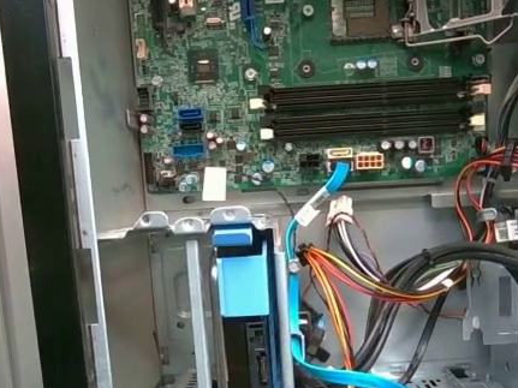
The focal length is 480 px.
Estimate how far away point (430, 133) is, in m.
0.338
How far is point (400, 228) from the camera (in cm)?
36.1
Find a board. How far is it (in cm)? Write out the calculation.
Pixel: (203, 61)
Opposite edges: (136, 77), (486, 65)
Size in pixels = sqrt((486 - 136)^2 + (77 - 65)^2) = 350 px
Physical size ≈ 24.9 cm
Distance = focal length * physical size / size in pixels = 480 * 24.9 / 350 = 34.1 cm
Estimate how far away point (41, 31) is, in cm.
18.3
